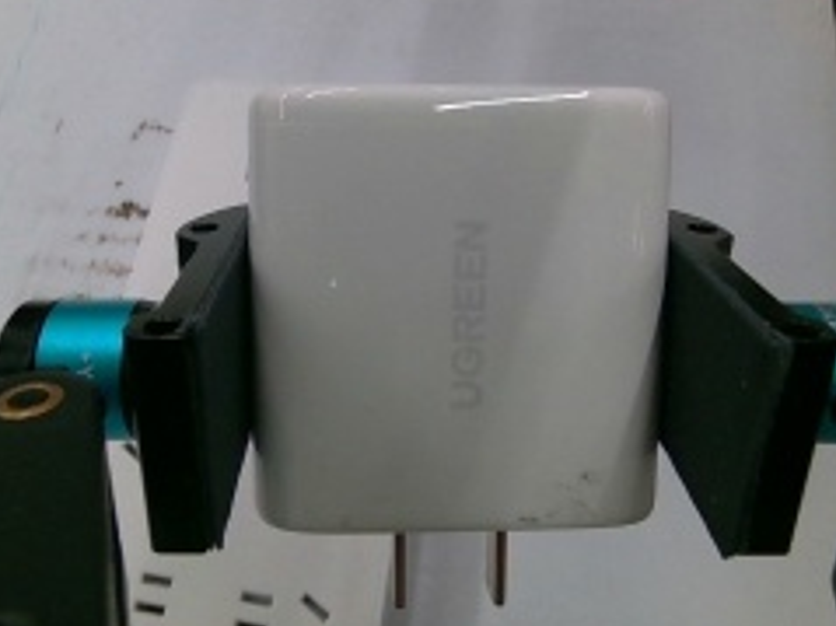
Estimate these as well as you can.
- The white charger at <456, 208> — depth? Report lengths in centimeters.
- 8.9 centimeters
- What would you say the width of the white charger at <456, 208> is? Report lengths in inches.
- 1.9 inches
